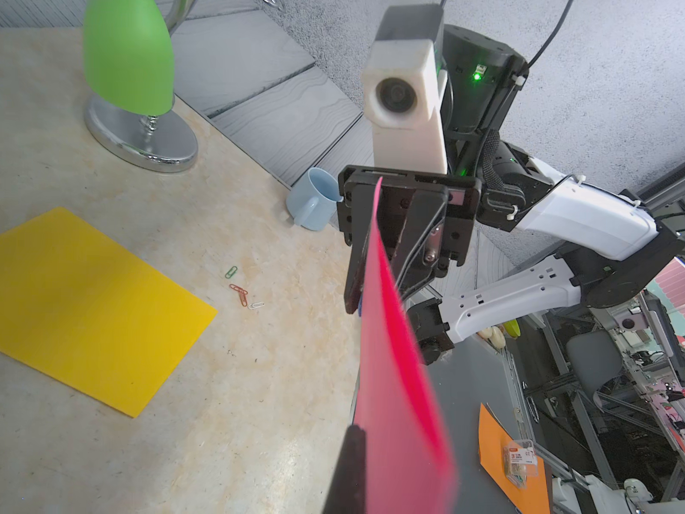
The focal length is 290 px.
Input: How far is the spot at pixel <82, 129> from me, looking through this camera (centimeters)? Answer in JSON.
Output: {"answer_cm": 43.4}
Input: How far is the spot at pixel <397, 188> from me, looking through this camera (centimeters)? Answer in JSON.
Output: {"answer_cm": 18.2}
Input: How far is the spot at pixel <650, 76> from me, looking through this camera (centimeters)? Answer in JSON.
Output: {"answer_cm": 49.1}
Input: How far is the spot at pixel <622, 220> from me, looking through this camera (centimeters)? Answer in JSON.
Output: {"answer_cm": 30.6}
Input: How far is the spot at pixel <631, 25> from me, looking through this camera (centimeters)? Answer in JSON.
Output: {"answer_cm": 46.6}
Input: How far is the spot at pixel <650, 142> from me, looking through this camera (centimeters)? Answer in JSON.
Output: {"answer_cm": 54.0}
